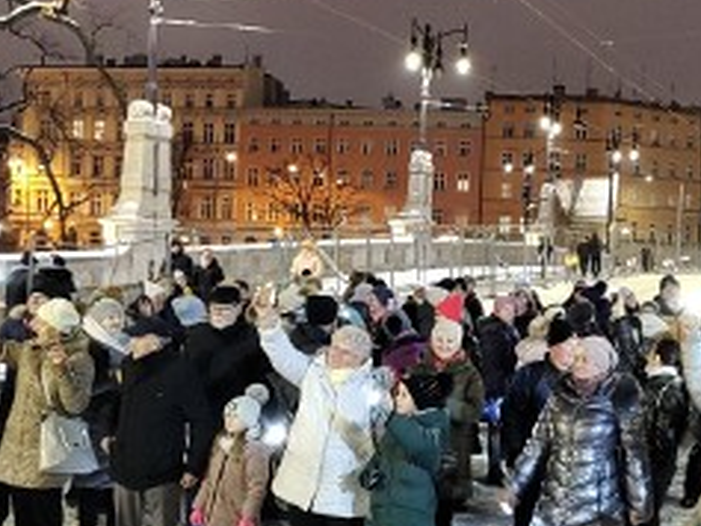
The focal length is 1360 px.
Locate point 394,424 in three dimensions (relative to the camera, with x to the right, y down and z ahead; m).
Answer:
(0.24, 0.87, 7.46)

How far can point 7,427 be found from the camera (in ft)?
27.5

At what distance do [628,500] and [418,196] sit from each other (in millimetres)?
37808

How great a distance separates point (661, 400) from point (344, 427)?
2.93 m

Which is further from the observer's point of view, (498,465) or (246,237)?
(246,237)

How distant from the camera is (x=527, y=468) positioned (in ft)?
24.2

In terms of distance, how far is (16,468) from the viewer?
8.23 meters

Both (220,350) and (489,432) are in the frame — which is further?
(489,432)

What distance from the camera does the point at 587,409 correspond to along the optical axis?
704 cm

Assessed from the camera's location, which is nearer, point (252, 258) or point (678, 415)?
point (678, 415)

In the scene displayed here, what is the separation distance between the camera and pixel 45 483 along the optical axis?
8217mm

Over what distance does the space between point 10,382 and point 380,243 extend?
30.2m

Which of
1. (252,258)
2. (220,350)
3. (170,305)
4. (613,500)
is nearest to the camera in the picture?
(613,500)

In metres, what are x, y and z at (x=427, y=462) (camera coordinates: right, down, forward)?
(0.42, 1.07, 7.40)

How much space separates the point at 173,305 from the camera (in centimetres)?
1128

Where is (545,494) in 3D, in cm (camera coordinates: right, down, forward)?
(100, 119, 701)

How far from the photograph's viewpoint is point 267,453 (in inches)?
319

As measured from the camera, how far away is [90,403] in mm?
8654

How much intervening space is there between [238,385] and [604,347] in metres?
2.60

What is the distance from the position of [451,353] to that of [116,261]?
17.1m

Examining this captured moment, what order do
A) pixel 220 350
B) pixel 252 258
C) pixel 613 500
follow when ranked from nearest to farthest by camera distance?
1. pixel 613 500
2. pixel 220 350
3. pixel 252 258

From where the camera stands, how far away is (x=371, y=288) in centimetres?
1363

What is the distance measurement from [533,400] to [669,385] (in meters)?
0.97
